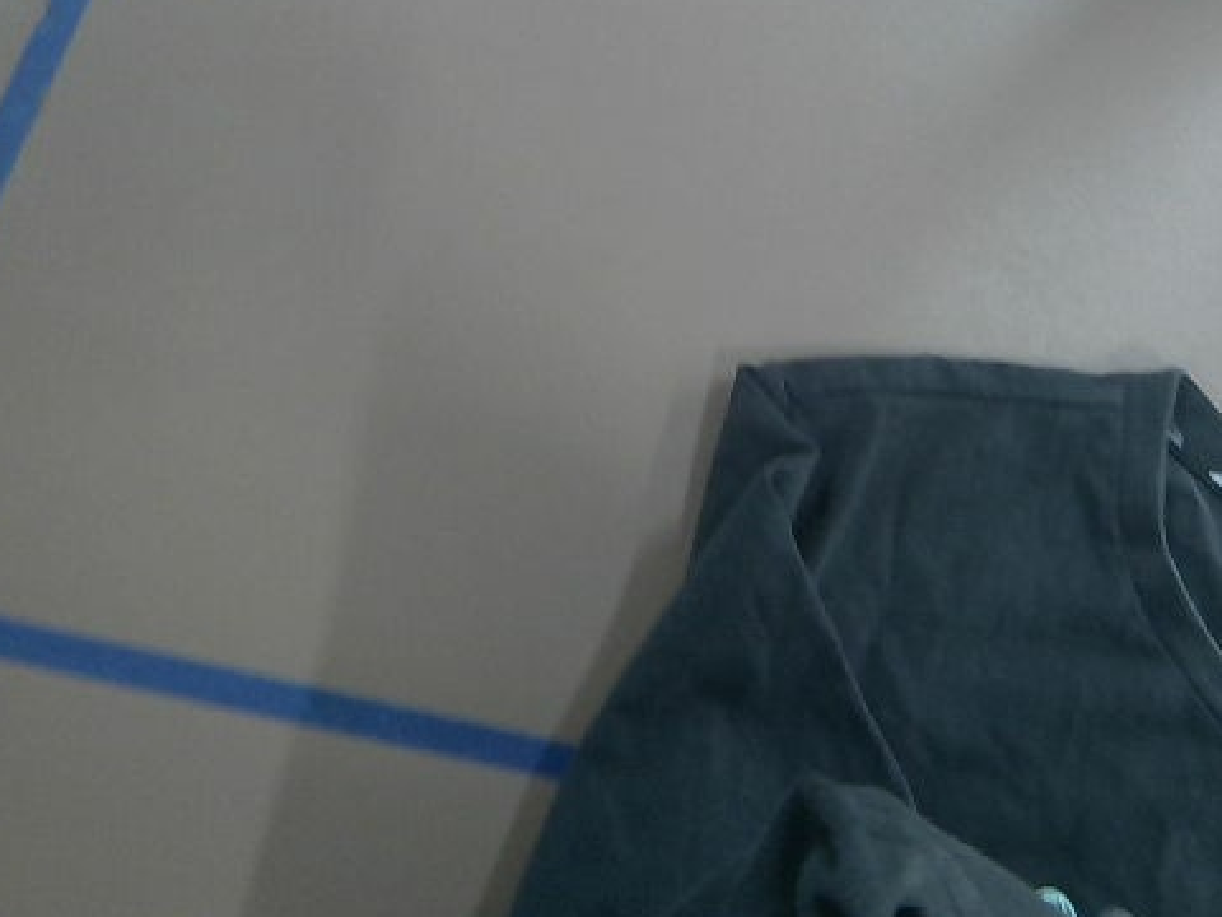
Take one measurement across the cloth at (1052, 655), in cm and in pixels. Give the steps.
Actual size ≈ 15.9 cm
Edges: (1052, 370), (1052, 885)
Size in pixels = 885 − 370 = 515 px
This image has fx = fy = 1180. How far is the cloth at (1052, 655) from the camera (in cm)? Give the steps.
Distance = focal length × actual size ÷ size in pixels = 1180 × 15.9 ÷ 515 = 36.4 cm
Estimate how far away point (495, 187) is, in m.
0.363
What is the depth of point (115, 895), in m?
0.292
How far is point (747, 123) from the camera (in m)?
0.393
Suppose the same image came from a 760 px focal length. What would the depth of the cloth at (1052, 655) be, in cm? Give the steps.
Distance = focal length × actual size ÷ size in pixels = 760 × 15.9 ÷ 515 = 23.5 cm
